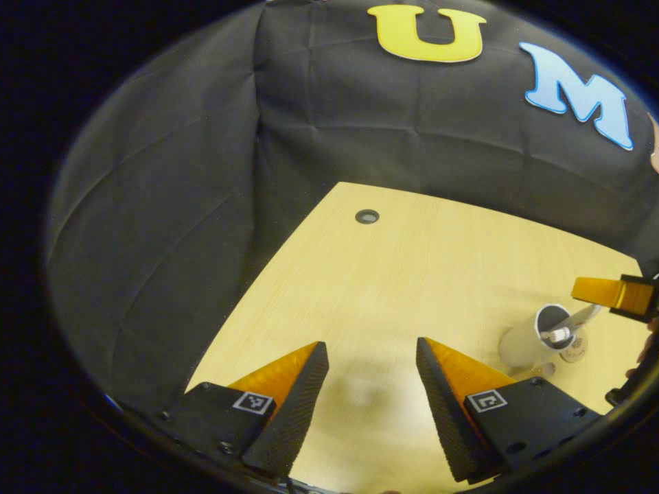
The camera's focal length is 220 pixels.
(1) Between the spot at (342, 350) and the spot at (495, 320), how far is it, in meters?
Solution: 0.271 m
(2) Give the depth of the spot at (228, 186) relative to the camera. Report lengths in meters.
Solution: 0.667 m
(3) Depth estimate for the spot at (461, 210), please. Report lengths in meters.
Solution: 0.505 m
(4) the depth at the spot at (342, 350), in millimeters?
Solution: 294 mm
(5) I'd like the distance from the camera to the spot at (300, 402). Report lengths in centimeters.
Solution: 8.0 cm
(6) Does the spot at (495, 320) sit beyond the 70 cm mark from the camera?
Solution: No
